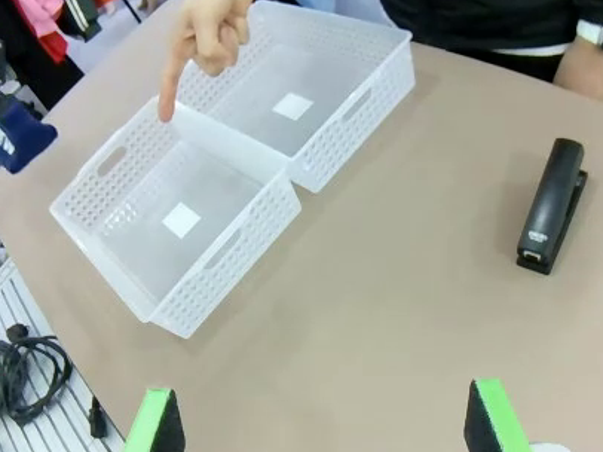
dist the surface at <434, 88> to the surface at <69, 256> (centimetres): 54.3
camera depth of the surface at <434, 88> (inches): 24.6
